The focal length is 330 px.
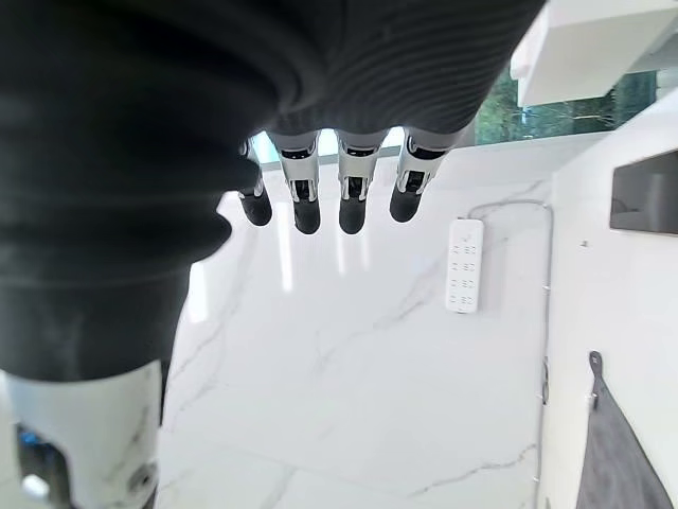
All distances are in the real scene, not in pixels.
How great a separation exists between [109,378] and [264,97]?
57 millimetres

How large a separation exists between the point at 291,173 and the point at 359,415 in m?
0.92

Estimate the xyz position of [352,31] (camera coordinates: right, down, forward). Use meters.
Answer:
(0.005, -0.042, 0.057)

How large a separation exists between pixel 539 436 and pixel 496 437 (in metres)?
0.09

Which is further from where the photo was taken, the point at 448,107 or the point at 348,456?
the point at 348,456

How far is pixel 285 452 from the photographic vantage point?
1061 millimetres

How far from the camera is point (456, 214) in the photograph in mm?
787

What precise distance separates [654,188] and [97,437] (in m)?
0.44

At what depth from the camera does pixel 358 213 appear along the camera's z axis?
0.613 ft

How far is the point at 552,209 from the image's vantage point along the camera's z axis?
0.71m

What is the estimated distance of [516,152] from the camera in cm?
81.3

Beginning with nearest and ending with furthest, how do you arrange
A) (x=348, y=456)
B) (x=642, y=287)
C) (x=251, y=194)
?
(x=251, y=194)
(x=642, y=287)
(x=348, y=456)

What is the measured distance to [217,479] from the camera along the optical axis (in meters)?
1.20

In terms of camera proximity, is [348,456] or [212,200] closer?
[212,200]

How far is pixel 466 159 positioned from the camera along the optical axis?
0.86 m

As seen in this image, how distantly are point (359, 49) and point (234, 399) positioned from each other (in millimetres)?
1195

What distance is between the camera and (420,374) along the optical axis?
869mm

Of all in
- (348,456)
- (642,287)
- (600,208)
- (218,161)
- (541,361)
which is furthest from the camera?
(348,456)

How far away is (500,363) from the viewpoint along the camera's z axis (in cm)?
79.3

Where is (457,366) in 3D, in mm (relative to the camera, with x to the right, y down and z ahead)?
(333, 231, 831)

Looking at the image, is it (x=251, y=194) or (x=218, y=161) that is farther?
(x=251, y=194)

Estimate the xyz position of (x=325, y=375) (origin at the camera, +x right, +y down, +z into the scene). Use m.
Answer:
(0.007, 0.298, 0.967)

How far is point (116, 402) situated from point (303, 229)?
145 millimetres
